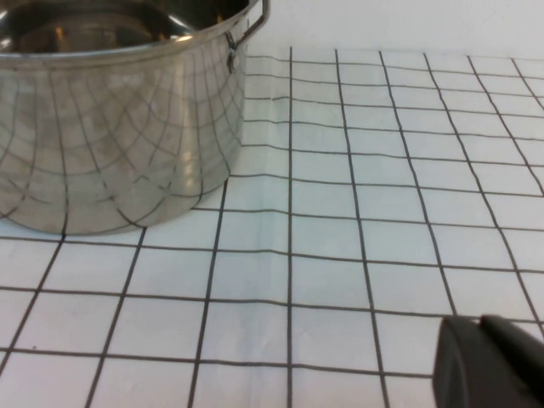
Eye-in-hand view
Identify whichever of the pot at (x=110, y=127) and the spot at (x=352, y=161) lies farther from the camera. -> spot at (x=352, y=161)
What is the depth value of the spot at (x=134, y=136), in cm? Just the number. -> 29
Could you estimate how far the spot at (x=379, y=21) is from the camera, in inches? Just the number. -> 21
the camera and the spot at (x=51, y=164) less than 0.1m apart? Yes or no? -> No
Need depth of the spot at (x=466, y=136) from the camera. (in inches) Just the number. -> 17
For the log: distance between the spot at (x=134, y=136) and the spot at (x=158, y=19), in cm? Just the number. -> 19
